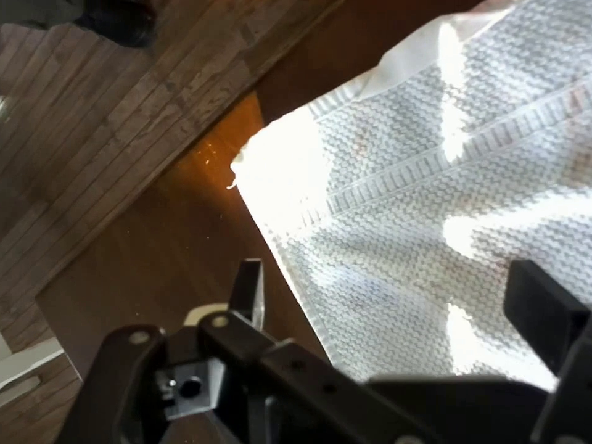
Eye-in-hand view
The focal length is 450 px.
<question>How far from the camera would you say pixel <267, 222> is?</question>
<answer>around 330 mm</answer>
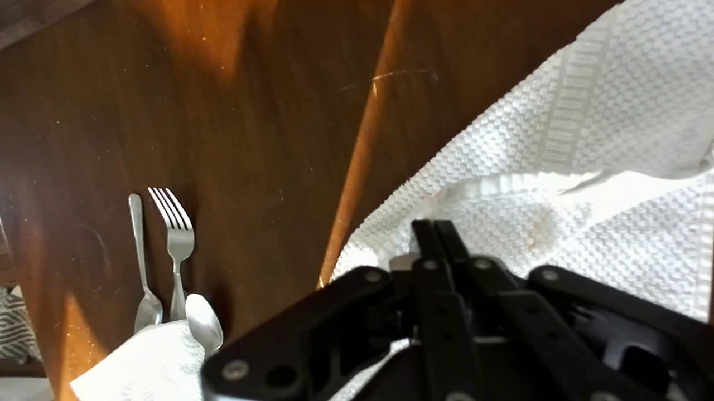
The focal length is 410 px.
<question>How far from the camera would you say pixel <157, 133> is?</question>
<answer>around 329 mm</answer>
